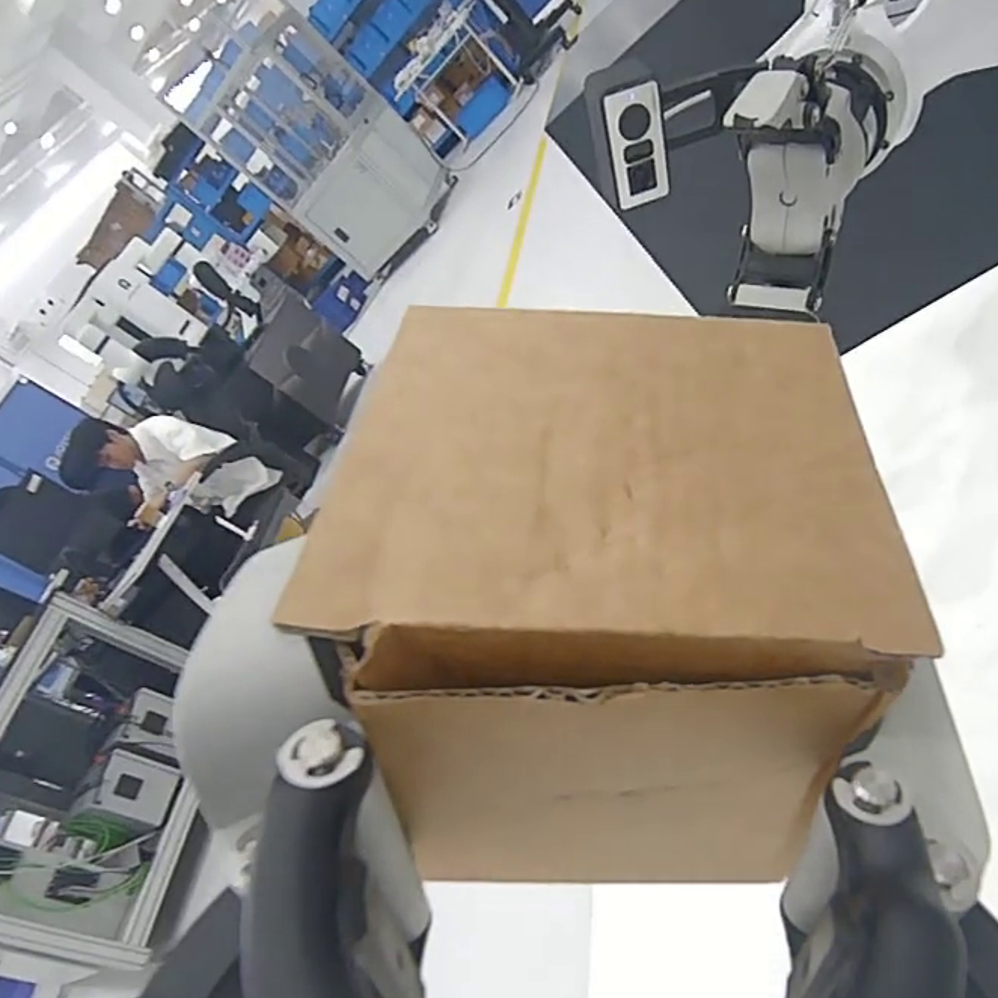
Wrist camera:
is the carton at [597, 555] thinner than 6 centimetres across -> No
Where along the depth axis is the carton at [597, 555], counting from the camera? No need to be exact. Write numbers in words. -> Ten centimetres
